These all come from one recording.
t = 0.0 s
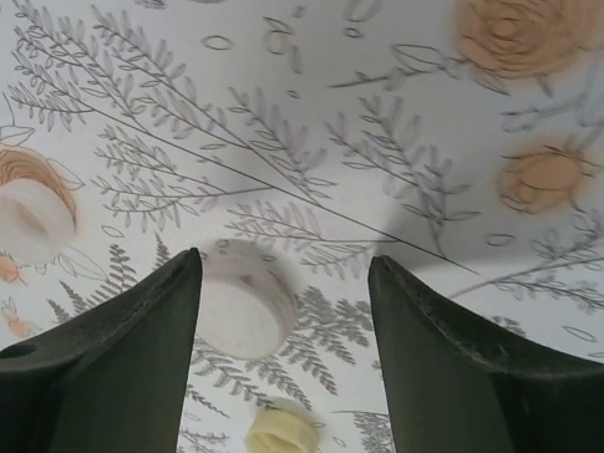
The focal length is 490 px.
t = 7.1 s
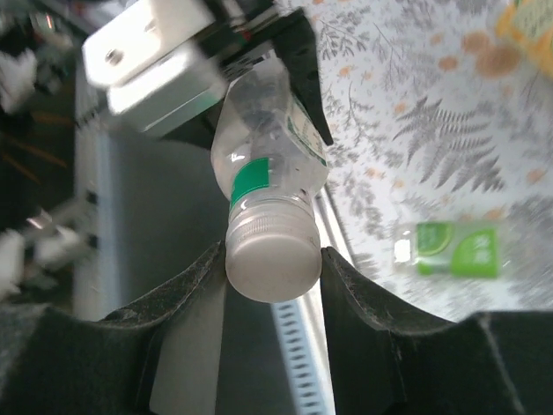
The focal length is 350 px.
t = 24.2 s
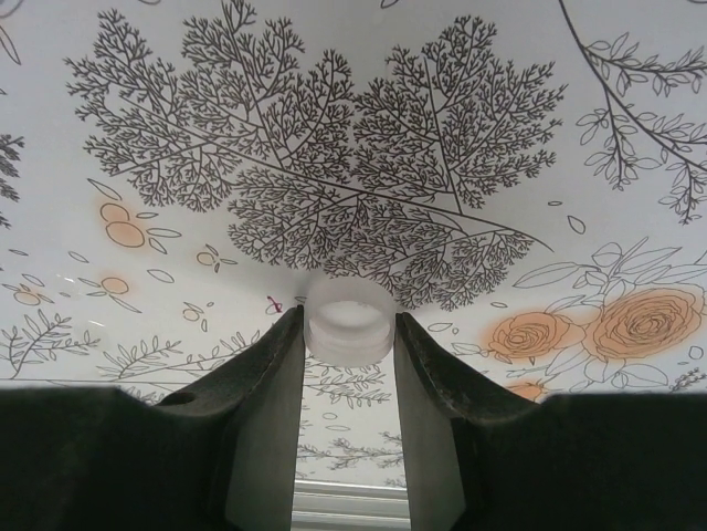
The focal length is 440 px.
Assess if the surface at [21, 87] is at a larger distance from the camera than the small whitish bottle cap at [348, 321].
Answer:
Nope.
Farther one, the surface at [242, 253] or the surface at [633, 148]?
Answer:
The surface at [242, 253].
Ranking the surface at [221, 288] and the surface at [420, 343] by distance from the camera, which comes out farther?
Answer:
The surface at [221, 288].
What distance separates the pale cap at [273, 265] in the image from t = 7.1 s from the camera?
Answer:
138 mm.
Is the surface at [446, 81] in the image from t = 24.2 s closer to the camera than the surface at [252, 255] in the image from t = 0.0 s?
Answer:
Yep.
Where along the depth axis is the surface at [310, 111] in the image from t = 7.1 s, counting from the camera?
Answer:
236 mm.
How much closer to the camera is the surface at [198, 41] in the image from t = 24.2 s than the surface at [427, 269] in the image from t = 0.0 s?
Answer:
51 mm.
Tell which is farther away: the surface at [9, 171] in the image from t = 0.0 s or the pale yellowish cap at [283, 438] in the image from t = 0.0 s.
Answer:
The pale yellowish cap at [283, 438] in the image from t = 0.0 s.
